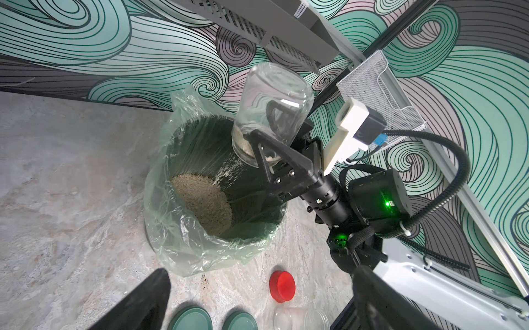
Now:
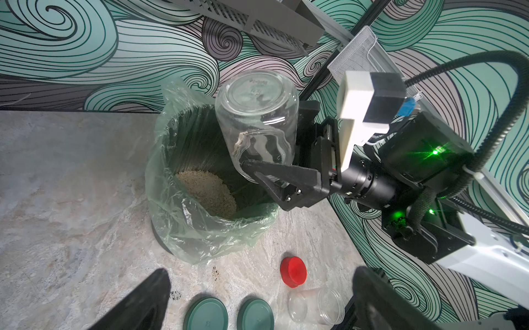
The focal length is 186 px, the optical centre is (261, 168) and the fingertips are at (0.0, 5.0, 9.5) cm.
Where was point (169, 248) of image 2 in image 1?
[162, 259]
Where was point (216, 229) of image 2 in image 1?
[213, 249]
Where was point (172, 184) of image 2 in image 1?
[172, 198]
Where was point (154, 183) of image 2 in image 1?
[154, 194]
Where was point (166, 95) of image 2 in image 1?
[175, 102]
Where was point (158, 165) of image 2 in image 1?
[160, 176]
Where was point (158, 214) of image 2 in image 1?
[153, 223]
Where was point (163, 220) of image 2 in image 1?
[158, 230]
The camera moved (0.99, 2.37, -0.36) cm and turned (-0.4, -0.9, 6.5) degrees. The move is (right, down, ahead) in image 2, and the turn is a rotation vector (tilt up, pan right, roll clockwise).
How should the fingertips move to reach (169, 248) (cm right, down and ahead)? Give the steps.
Match in image 1: (162, 259)
Lens distortion: small
Without the rotation = (162, 259) rotated by (0.4, 0.9, -6.5) degrees = (177, 267)
Disparity in y = 267 − 248 = 19 px
Pixels from centre = 267 − 168 = 99 px
Depth = (focal length × move down − pixels from centre × move ahead) ÷ disparity = (186 × 2.37 − 99 × (-0.36)) ÷ 19 = (440.82 − (-35.64)) ÷ 19 = 476.46 ÷ 19 = 25.1 cm
Right of the camera ≈ -12.3 cm
Down from the camera ≈ 10.1 cm
Offset = (right, down, depth) − fingertips = (-12.3, 10.1, 25.1) − (0.0, 5.0, 9.5) = (-12.3, 5.1, 15.6) cm
Between the fingers? no
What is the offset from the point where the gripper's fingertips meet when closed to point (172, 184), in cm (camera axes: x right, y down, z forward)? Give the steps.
Match in image 1: (172, 198)
Lens distortion: small
Without the rotation = (172, 198) rotated by (0.4, 0.9, -6.5) degrees = (180, 206)
Disparity in y = 206 − 184 = 22 px
Pixels from centre = 206 − 168 = 38 px
Depth = (focal length × move down − pixels from centre × move ahead) ÷ disparity = (186 × 2.37 − 38 × (-0.36)) ÷ 22 = (440.82 − (-13.68)) ÷ 22 = 454.5 ÷ 22 = 20.7 cm
Right of the camera ≈ -9.9 cm
Down from the camera ≈ 1.6 cm
Offset = (right, down, depth) − fingertips = (-9.9, 1.6, 20.7) − (0.0, 5.0, 9.5) = (-9.9, -3.4, 11.2) cm
Between the fingers? no
